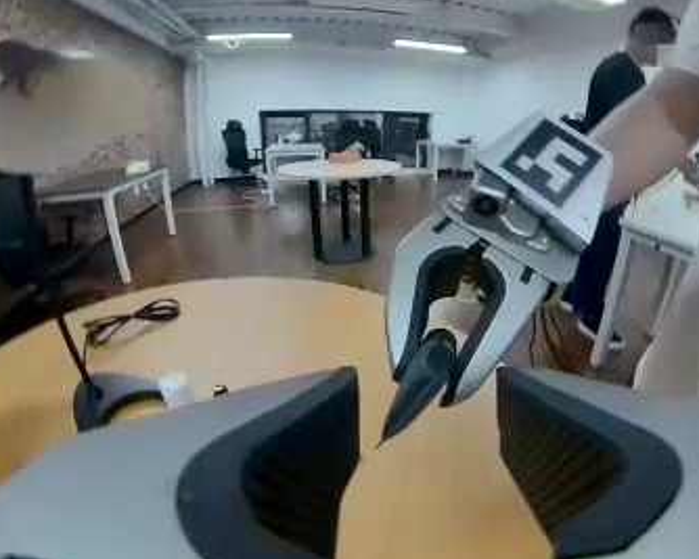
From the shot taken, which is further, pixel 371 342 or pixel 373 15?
pixel 373 15

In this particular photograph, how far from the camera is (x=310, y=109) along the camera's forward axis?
5206mm

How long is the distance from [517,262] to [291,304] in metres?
0.538

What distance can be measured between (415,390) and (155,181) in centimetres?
514.5

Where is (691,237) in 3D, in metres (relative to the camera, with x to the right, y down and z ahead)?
(1.154, -0.076, 0.691)

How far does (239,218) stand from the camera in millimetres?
3825

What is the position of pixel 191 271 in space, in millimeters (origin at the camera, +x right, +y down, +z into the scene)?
(-1324, -34, 2636)

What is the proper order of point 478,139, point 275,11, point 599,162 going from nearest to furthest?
point 599,162 < point 275,11 < point 478,139

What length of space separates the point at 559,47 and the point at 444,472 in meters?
4.951

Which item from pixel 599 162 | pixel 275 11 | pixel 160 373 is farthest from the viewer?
pixel 275 11

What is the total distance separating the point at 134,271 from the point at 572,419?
3.183 metres

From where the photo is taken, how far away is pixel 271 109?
5.143m

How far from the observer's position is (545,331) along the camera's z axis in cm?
163.1

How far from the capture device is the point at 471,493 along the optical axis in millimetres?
301

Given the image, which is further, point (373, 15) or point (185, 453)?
point (373, 15)

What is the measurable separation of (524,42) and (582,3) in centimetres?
153.8

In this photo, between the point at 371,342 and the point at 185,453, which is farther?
the point at 371,342

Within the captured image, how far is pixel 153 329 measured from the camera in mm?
601

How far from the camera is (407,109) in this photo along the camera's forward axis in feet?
17.178

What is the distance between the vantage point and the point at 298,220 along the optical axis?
369.3 cm

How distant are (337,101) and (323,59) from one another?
0.801 m

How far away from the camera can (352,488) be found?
0.330 m

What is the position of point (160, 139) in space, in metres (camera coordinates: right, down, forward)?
(-2.917, -1.922, 4.230)
